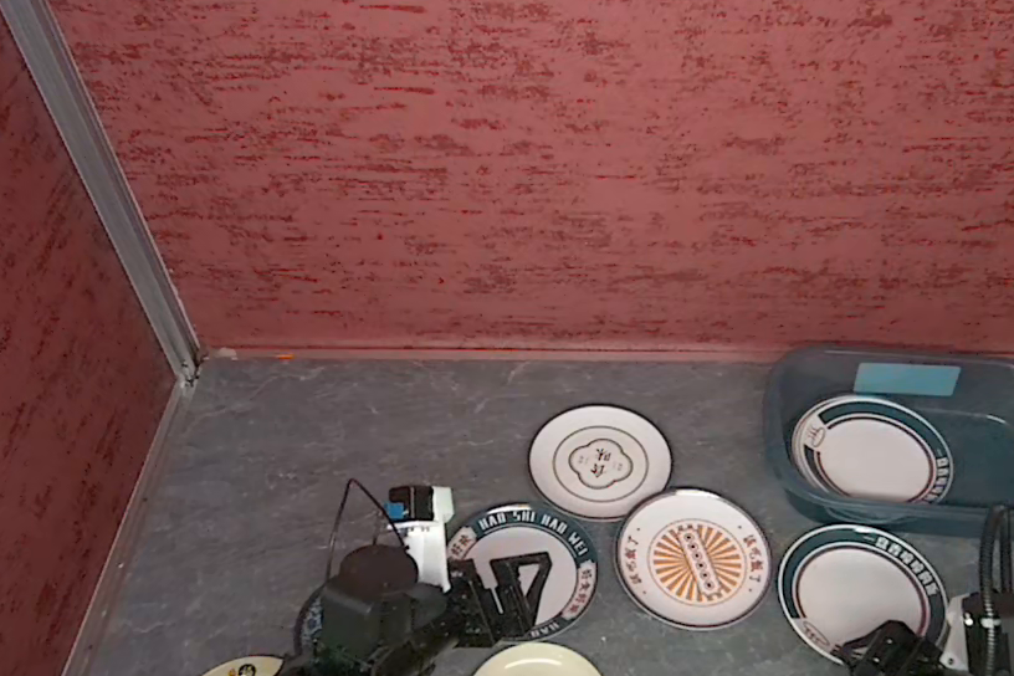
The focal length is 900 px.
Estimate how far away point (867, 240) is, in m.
1.130
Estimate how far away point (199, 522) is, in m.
1.069
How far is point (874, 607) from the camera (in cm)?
99.9
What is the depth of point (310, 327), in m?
1.256
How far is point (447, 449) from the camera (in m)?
1.148
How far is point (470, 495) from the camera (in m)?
1.098
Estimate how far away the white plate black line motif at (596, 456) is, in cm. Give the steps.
Edge pixels: (551, 411), (641, 501)
Physical span ≈ 16.8 cm
Apparent span = √((641 − 551)² + (501 − 411)²) = 127 px
Distance = focal length × physical span ÷ apparent span = 900 × 16.8 ÷ 127 = 119.1 cm
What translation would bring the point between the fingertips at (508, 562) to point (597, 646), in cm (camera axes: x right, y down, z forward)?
8.6, 10.7, 11.8
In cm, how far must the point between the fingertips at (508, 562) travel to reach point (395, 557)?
18.9
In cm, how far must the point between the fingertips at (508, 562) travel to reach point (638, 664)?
20.8
